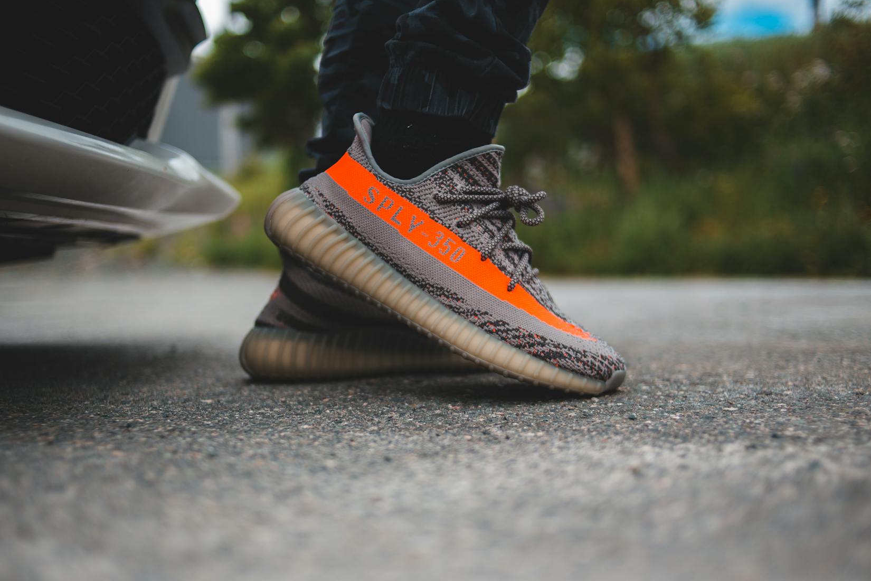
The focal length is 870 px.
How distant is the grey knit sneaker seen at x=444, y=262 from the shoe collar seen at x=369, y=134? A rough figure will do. Roughly 12cm.
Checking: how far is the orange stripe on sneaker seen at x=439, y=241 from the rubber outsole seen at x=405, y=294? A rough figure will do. Roughly 5cm.
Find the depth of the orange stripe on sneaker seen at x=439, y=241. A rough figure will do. Roughly 63cm.
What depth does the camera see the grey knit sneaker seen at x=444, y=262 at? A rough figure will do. Roughly 63cm.
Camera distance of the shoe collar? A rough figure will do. Roughly 66cm.
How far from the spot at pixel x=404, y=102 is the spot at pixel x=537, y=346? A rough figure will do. Roughly 20cm.
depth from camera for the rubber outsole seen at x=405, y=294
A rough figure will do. Roughly 62cm.
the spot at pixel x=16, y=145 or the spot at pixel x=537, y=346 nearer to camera The spot at pixel x=16, y=145.
